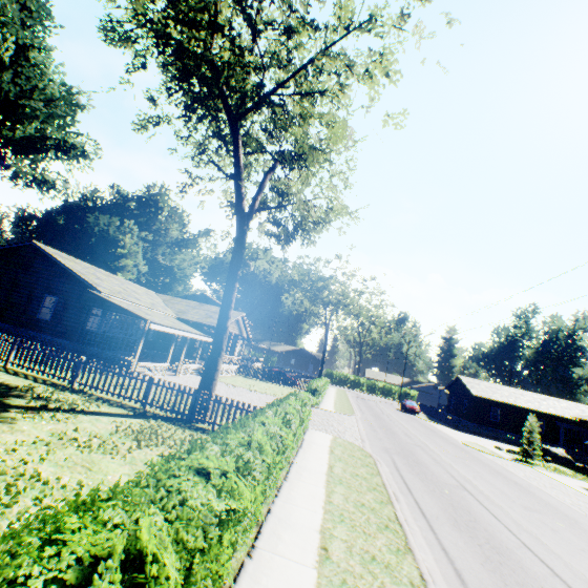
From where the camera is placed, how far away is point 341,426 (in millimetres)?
21173

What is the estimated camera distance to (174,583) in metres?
2.70

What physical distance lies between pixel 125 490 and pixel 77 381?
43.1 ft

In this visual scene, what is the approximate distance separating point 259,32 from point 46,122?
43.8m

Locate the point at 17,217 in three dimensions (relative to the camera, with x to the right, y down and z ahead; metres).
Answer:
(-44.23, -12.21, 52.21)

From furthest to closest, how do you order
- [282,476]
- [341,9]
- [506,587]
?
[341,9], [282,476], [506,587]

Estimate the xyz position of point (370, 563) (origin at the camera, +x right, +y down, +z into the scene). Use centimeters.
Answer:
(140, 498, 641)

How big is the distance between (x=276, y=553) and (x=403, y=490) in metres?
7.39

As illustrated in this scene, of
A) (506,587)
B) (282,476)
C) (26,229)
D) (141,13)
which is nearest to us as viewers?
(506,587)

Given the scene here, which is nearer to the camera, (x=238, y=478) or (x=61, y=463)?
(x=238, y=478)

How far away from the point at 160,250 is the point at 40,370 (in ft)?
174

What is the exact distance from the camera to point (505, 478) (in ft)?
60.1

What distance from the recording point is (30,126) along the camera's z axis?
127 ft

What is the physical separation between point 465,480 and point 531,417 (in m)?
17.7

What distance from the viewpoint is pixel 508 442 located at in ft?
127

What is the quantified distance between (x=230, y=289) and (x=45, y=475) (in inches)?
359

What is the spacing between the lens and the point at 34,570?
214 cm

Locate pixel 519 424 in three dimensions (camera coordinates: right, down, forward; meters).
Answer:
(27.42, 15.89, 42.22)

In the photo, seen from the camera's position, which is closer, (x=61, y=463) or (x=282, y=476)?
(x=61, y=463)

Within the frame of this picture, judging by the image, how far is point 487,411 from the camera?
4295 centimetres

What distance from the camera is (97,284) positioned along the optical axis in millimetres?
21593

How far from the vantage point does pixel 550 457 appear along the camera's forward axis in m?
31.4
